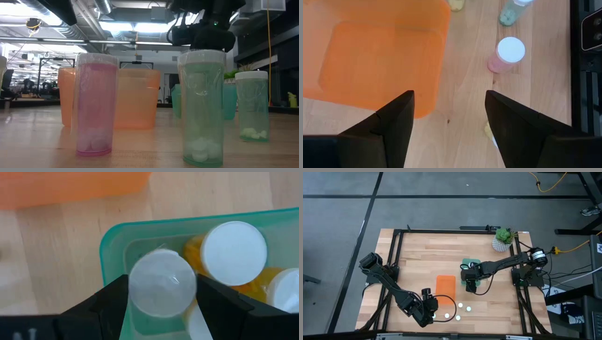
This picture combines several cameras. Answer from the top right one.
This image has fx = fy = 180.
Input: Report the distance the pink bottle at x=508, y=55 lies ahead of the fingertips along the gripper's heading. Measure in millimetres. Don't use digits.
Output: Seventy-five millimetres.
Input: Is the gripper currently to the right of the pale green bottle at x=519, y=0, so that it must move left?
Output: No.
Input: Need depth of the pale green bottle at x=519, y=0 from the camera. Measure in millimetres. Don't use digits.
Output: One hundred ninety-one millimetres.
